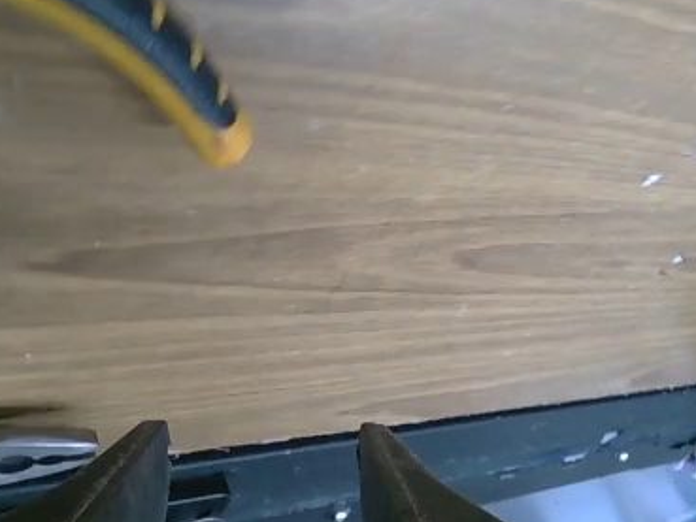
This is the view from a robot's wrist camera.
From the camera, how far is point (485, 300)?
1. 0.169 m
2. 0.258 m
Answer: 2
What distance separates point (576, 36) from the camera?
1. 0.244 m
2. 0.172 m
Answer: 2
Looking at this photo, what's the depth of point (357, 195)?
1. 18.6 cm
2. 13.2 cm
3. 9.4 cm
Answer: 1
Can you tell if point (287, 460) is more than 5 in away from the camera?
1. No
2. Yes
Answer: 2
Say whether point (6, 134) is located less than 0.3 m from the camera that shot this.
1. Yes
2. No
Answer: 1
